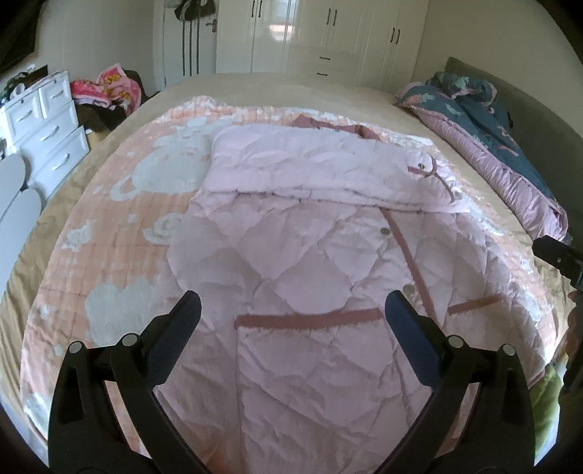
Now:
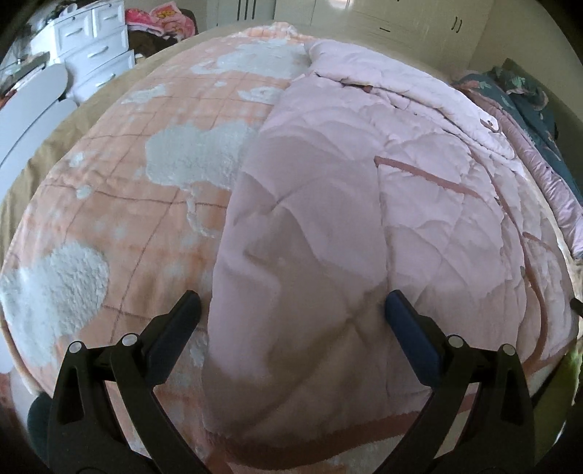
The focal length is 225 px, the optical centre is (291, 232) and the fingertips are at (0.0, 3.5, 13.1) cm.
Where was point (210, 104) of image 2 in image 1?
[122, 254]
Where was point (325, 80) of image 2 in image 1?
[217, 197]
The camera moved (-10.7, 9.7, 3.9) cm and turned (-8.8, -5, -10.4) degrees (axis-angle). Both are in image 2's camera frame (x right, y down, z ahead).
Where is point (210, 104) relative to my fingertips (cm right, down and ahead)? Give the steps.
Match in image 1: (122, 254)
Lens distortion: too large to triangulate
Estimated depth ≈ 20.9 cm
Right of the camera ≈ -9.0 cm
Down from the camera ≈ -14.2 cm
Offset = (right, down, depth) − fingertips = (-9.0, -14.2, 20.9) − (0.0, 3.5, 13.1) = (-9.0, -17.7, 7.8) cm
Between the fingers? no
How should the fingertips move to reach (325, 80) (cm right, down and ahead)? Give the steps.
Match in image 1: (217, 197)
Lens distortion: too large to triangulate
Estimated depth ≈ 24.3 cm
Right of the camera ≈ 4.6 cm
Down from the camera ≈ -19.9 cm
Offset = (right, down, depth) − fingertips = (4.6, -19.9, 24.3) − (0.0, 3.5, 13.1) = (4.6, -23.4, 11.2) cm
Between the fingers? no
